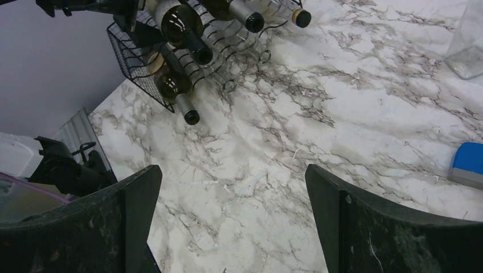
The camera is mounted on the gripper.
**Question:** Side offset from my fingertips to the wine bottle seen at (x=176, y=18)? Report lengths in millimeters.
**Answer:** 106 millimeters left

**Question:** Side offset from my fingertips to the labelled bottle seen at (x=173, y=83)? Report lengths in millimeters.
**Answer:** 137 millimeters left

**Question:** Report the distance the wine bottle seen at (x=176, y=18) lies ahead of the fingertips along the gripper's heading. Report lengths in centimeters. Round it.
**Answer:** 34 centimeters

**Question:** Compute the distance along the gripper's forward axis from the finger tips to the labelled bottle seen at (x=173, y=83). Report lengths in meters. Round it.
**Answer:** 0.33 meters

